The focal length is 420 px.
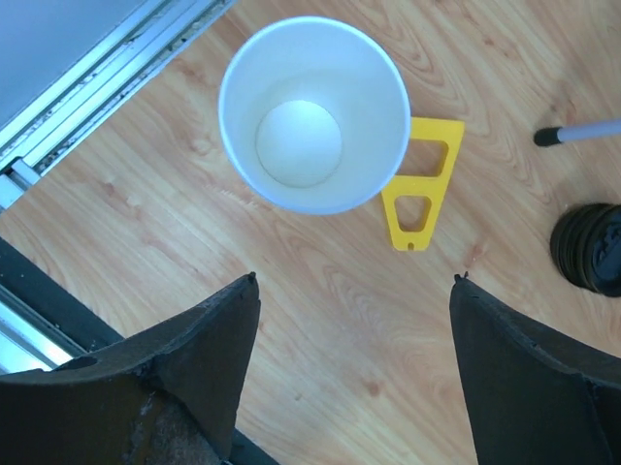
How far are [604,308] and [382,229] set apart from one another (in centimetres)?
27.9

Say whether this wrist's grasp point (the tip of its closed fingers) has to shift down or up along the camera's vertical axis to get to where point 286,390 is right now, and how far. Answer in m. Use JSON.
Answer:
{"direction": "down", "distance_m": 0.134}

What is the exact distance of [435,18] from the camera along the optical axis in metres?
0.39

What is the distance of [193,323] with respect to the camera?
10.1 cm

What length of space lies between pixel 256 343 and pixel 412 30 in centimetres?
32.9

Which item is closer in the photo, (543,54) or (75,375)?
(75,375)

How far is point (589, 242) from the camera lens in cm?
36.1

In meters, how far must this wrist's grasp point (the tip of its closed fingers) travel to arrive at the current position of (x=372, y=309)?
0.27

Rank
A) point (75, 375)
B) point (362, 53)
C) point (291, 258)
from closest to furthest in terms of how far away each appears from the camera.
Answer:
point (75, 375) → point (362, 53) → point (291, 258)

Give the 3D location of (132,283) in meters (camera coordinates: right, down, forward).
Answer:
(-0.153, 0.045, 0.382)

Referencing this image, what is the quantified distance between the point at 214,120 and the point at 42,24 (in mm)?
136

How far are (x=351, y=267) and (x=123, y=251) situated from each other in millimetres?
201

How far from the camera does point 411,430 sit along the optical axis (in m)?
0.42

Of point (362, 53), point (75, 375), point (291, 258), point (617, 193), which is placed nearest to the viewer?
point (75, 375)

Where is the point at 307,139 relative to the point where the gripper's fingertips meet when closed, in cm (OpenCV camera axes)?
(-1.7, -8.3, 14.6)

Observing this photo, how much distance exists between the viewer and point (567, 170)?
41.6 centimetres

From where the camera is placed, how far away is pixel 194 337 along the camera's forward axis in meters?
0.09

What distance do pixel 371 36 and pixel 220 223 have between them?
0.22 metres

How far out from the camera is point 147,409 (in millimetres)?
73

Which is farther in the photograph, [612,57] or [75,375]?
[612,57]

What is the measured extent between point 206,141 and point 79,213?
4.75 inches

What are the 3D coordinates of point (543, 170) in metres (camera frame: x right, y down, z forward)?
(0.244, -0.066, 0.413)

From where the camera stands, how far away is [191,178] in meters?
0.38

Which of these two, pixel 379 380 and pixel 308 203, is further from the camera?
pixel 379 380

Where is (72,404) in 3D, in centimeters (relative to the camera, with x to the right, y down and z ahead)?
(-2.9, 2.1, 5.5)

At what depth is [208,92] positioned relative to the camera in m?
0.37

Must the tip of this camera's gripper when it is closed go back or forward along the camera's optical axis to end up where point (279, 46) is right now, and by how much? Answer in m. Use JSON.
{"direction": "forward", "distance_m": 0.056}
